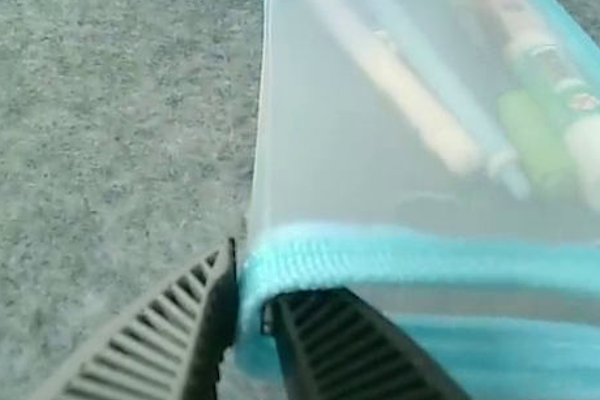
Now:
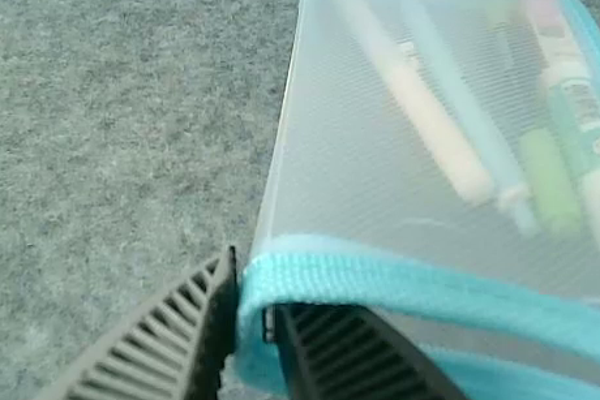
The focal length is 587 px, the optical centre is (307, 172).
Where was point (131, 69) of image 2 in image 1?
[201, 53]
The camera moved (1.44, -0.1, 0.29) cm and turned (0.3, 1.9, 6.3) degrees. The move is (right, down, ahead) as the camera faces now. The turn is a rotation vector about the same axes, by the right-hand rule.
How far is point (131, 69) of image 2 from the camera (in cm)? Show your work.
In image 1: (201, 53)
Lens distortion: small
With the camera's turn undone = (201, 53) rotated by (-0.3, -1.9, -6.3) degrees = (169, 69)
Shift in x = 169 - 131 = 38 px
Pixels from centre = 169 - 307 = -138 px
Depth = (focal length * move right - pixels from centre * move ahead) / shift = (587 * 1.44 - (-138) * 0.29) / 38 = (845.28 - (-40.02)) / 38 = 885.3 / 38 = 23.3 cm
